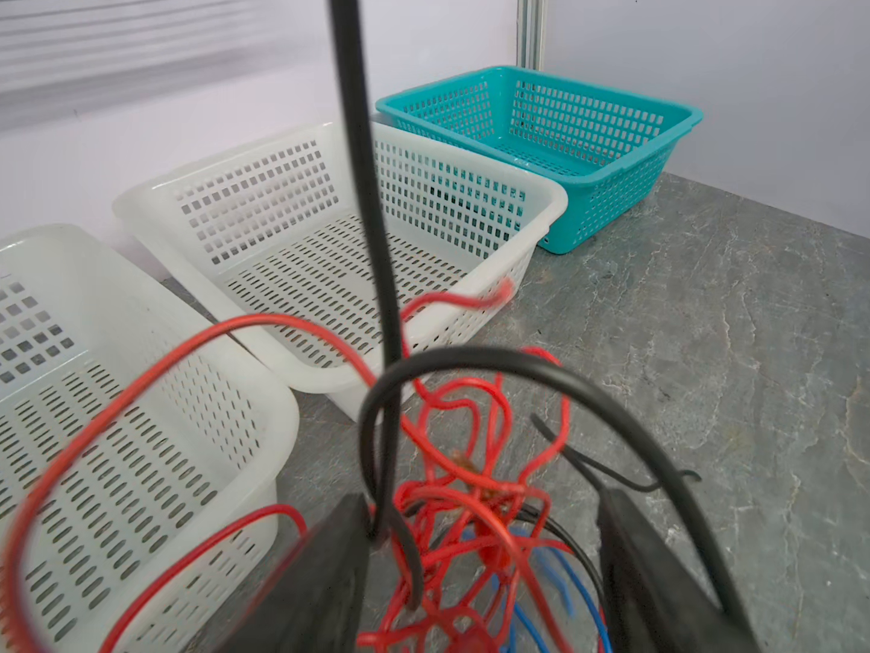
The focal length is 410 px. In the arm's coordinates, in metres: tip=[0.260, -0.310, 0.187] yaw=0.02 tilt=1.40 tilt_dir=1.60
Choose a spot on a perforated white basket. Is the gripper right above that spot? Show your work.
Perforated white basket: pixel (23, 329)
Going straight down, the gripper lands at: (472, 520)
Gap right in the picture ≈ -0.374 m
Gap up in the picture ≈ 0.208 m
Picture right, in the arm's axes = (cos(yaw), sin(yaw)) = (cos(0.02), sin(0.02)) = (1.000, 0.020)
Picture up, in the arm's axes = (-sin(yaw), cos(yaw)) = (-0.020, 1.000)
Move = gap right * picture right + gap up * picture up = -0.374 * (1.000, 0.020) + 0.208 * (-0.020, 1.000) = (-0.378, 0.201) m
Target = tip + move = (0.260, -0.310) + (-0.378, 0.201) = (-0.118, -0.109) m
Distance to move = sqrt((-0.378)^2 + 0.201^2) = 0.428 m
Lined up (within 0.02 m)? 0.428 >= 0.02, so no
